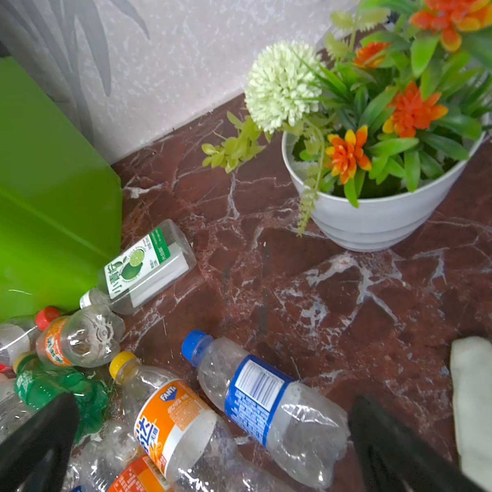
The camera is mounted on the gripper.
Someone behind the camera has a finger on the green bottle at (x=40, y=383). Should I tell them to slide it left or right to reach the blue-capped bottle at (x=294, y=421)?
Right
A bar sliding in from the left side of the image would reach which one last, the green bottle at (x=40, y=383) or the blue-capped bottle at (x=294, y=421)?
The blue-capped bottle
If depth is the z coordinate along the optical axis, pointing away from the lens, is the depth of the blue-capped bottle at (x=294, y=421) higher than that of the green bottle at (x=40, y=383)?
No
